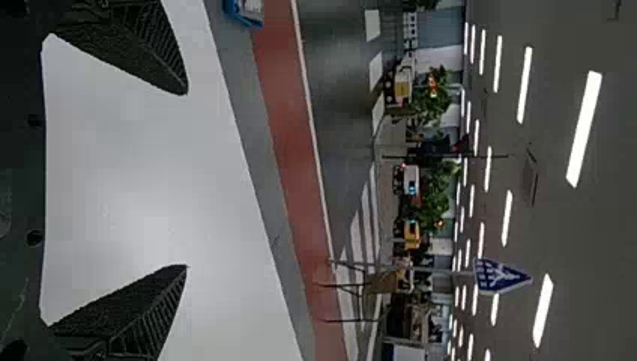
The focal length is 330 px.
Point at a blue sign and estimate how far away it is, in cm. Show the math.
Location: (501, 279)
Edges: (475, 276), (531, 276)
Size in pixels = 531 - 475 = 56 px
Real size ≈ 48.8 cm
Depth = focal length · real size / size in pixels = 330 · 48.8 / 56 = 287.6 cm
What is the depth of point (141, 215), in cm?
30.4
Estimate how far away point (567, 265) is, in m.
3.929
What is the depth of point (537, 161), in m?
4.841
